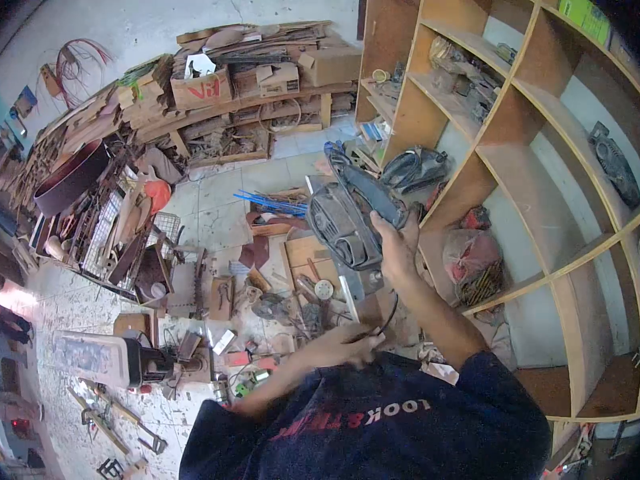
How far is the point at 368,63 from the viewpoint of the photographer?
37.12 inches

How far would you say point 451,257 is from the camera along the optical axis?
0.888 meters

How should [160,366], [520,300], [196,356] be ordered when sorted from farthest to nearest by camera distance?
[196,356], [520,300], [160,366]

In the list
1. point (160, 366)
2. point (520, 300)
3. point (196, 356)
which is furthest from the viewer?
point (196, 356)

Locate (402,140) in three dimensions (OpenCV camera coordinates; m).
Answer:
(0.374, -0.452, 1.007)

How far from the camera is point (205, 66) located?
1257 millimetres

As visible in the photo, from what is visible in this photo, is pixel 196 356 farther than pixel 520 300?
Yes

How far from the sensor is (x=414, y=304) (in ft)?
1.216

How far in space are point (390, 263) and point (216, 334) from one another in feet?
4.443

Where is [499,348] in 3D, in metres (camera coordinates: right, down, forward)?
(0.768, 0.444, 0.752)

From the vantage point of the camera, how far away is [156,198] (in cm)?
87.5

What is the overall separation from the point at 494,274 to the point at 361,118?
1040 mm

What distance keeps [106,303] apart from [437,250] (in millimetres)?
2314

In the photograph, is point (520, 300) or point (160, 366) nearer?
point (160, 366)

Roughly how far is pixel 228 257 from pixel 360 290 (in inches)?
53.23

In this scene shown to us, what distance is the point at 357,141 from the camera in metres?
1.429

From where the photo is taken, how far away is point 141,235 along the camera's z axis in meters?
0.886

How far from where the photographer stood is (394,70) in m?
0.987

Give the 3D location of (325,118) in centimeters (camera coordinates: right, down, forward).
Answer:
(5.4, -108.7, 201.4)

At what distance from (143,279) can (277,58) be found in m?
1.810

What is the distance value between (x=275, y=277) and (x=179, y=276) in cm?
67.5

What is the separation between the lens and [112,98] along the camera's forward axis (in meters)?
1.094
